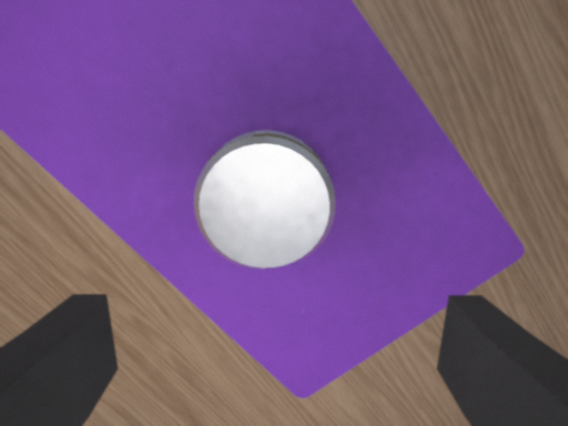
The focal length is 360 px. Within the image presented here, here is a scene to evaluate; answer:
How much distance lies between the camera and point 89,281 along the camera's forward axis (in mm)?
268

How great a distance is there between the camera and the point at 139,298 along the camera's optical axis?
0.273m

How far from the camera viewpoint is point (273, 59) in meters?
0.217

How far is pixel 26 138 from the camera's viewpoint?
0.232 meters

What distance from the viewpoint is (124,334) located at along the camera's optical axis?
11.18 inches

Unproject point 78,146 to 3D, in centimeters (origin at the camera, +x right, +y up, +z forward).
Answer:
(-13.4, 4.3, 23.4)

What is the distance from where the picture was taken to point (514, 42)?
0.214m

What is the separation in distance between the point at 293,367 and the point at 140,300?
134mm

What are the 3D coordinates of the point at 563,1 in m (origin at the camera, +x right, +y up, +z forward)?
(0.161, 0.122, 0.207)

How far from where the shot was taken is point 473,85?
8.75 inches

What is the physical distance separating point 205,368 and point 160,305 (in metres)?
0.068

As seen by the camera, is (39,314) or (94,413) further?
(94,413)

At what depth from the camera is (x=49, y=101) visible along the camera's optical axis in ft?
0.737

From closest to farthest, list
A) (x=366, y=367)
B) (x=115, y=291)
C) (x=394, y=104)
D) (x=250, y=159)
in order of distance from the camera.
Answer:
(x=250, y=159) < (x=394, y=104) < (x=115, y=291) < (x=366, y=367)

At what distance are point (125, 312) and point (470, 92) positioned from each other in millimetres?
288

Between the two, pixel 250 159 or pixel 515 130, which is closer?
pixel 250 159

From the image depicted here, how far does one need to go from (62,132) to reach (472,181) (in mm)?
272

